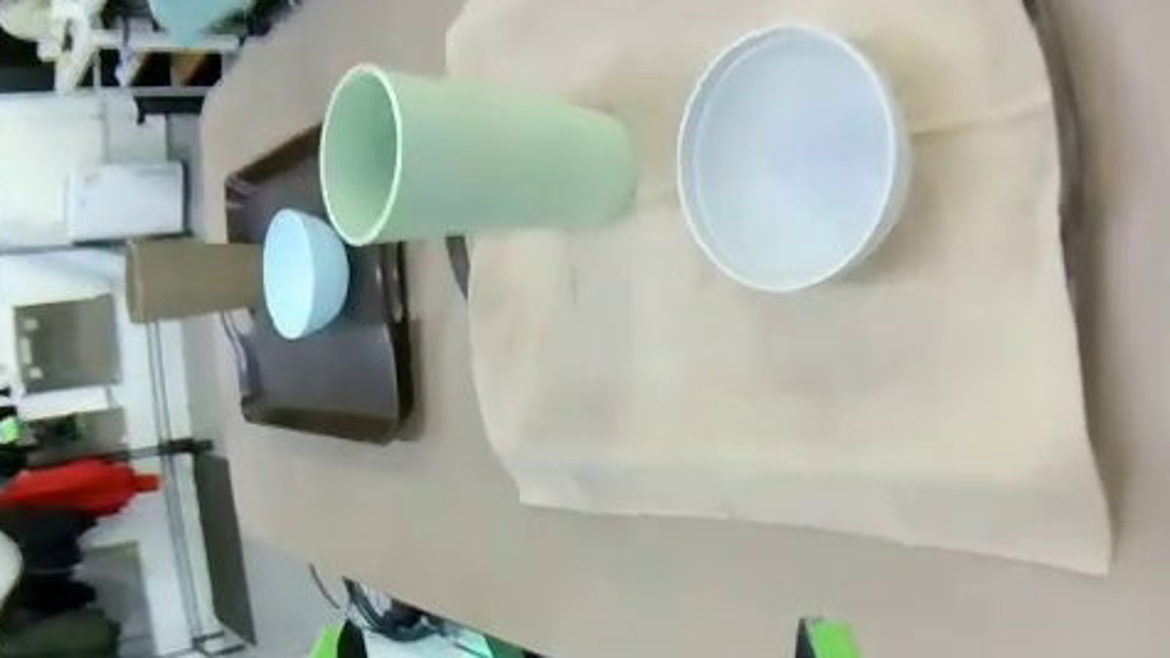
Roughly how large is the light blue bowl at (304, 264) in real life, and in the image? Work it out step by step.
Physical size: about 10.2 cm
Edge pixels: (306, 215), (306, 333)
Size in the image = 333 - 215 = 118 px
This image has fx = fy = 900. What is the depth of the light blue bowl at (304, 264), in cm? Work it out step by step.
Depth = focal length * physical size / size in the image = 900 * 10.2 / 118 = 77.8 cm
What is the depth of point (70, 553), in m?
3.67
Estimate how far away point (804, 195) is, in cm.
39.9
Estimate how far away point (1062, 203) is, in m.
0.29
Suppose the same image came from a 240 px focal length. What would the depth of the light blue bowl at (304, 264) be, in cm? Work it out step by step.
Depth = focal length * physical size / size in the image = 240 * 10.2 / 118 = 20.7 cm
